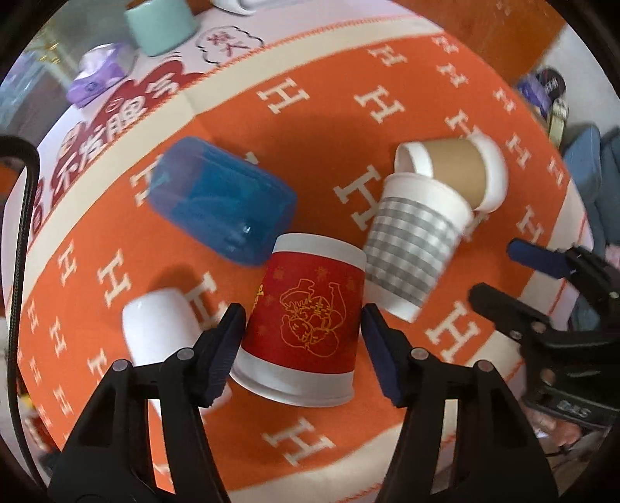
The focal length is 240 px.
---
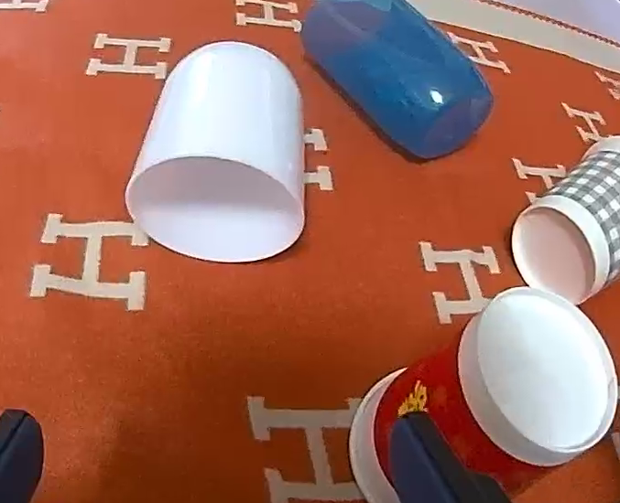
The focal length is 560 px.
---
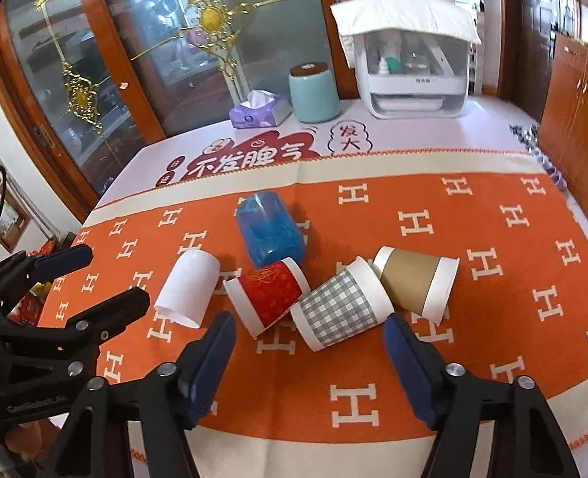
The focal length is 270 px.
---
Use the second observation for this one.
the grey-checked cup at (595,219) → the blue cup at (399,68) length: 5.0 in
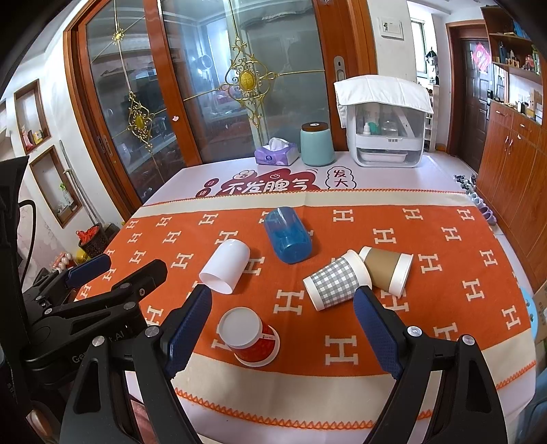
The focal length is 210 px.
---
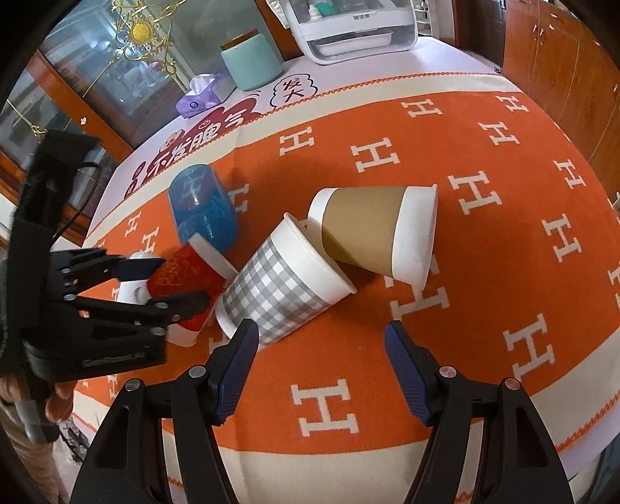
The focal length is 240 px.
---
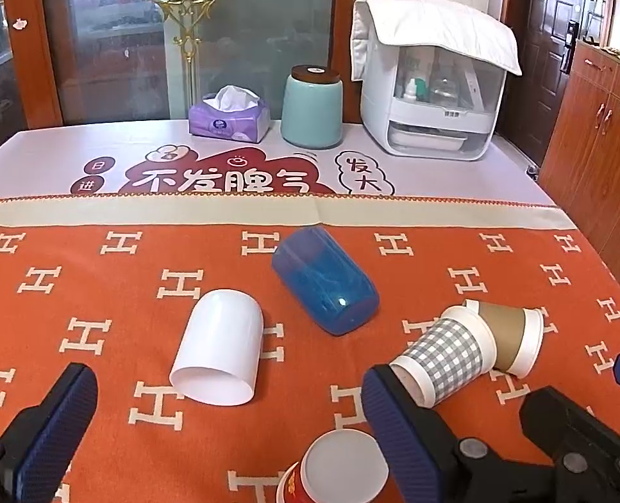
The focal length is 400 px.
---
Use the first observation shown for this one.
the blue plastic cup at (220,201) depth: 6.0 in
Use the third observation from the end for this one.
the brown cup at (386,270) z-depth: 11.2 in
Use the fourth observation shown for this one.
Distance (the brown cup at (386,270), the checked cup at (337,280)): 3.1 in
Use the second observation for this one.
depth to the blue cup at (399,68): 11.5 in
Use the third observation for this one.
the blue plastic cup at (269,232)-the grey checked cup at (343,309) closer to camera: The grey checked cup
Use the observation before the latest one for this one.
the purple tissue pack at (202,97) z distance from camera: 16.2 in
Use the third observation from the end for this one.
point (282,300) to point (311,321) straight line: 2.5 in
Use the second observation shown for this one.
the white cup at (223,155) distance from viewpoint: 7.8 in
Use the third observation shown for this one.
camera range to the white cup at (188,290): 12.0 in
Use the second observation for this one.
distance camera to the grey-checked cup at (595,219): 9.7 in
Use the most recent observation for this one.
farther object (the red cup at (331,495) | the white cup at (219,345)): The white cup
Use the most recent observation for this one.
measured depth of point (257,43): 29.9 in
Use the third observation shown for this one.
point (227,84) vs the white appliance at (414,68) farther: Point (227,84)
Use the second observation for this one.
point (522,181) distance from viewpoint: 13.4 in
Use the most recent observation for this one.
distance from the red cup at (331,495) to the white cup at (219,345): 6.0 in
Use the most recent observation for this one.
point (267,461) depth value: 11.3 in
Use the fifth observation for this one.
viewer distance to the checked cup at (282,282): 5.7 in
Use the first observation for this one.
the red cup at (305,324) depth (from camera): 4.1 in
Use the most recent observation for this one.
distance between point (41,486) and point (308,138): 27.7 in
